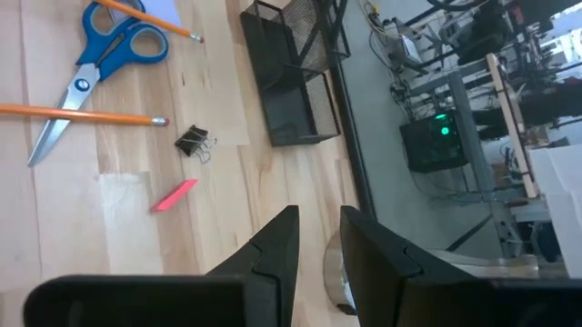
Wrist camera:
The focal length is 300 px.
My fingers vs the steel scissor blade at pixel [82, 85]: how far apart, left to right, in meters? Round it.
With respect to the gripper tips, the lateral displacement of the steel scissor blade at pixel [82, 85] is 0.20 m to the left.
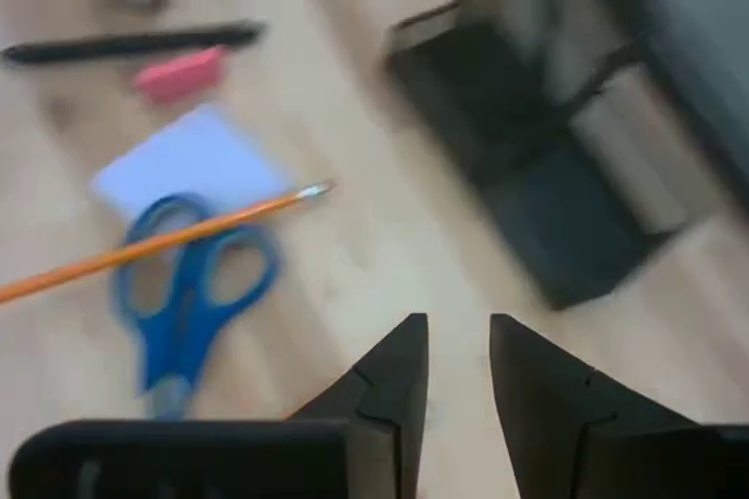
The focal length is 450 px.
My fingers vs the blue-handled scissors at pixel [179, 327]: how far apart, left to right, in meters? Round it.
With respect to the gripper tips, the lateral displacement of the blue-handled scissors at pixel [179, 327] is 0.13 m to the left.
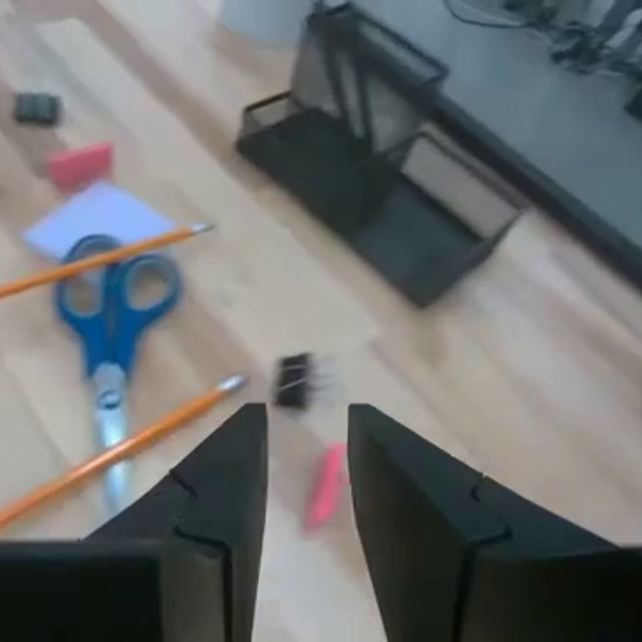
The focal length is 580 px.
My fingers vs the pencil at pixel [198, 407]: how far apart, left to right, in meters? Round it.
With respect to the gripper tips, the lateral displacement of the pencil at pixel [198, 407] is 0.04 m to the left.
